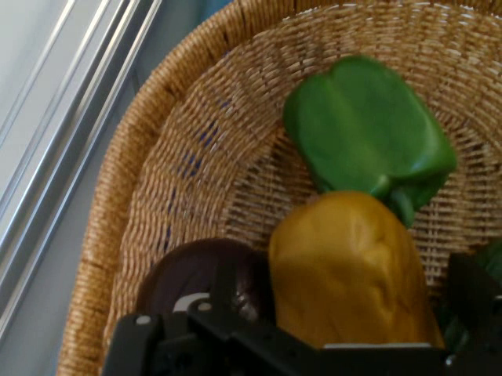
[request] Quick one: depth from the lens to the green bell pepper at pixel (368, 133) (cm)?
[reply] ~22.3 centimetres
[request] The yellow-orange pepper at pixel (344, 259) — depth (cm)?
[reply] ~17.6 centimetres
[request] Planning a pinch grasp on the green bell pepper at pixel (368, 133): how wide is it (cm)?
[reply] ~8.6 centimetres
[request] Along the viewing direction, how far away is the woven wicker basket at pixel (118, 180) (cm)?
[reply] ~24.1 centimetres
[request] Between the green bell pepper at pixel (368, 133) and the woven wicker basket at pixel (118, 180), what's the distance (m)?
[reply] ~0.126 metres
